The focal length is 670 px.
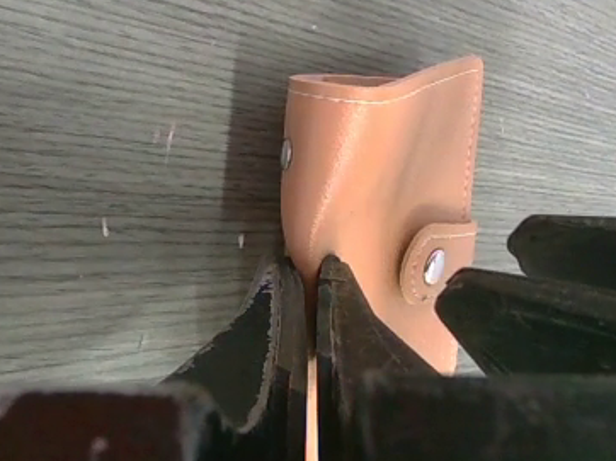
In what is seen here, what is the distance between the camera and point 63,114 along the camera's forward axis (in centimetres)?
12.5

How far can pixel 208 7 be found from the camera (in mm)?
138

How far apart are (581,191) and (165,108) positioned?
18.7cm

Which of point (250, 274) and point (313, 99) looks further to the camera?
point (250, 274)

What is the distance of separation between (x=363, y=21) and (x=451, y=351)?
3.71 inches

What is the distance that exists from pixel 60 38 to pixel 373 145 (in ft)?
0.210

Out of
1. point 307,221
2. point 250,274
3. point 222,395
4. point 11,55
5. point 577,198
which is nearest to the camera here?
point 222,395

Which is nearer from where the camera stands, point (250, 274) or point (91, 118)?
point (91, 118)

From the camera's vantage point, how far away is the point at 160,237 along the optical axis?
14.5 centimetres

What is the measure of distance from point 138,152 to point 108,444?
0.110 meters

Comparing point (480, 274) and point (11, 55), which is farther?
point (480, 274)

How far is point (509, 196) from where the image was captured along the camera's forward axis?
23.0cm

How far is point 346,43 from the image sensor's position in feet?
0.539

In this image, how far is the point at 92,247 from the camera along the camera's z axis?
0.136 metres

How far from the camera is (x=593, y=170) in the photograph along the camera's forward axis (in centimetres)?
26.6

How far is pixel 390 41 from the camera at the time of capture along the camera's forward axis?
0.174 m

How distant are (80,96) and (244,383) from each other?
71 mm

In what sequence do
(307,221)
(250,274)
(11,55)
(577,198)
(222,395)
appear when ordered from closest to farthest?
(222,395), (11,55), (307,221), (250,274), (577,198)

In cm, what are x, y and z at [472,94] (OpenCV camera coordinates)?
(4.2, -3.5, 16.8)

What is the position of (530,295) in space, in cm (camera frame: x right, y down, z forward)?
(4.3, 1.3, 13.0)

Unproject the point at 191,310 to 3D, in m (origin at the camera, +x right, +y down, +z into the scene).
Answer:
(-0.027, 0.018, 0.156)

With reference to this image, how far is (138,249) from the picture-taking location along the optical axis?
14.3cm
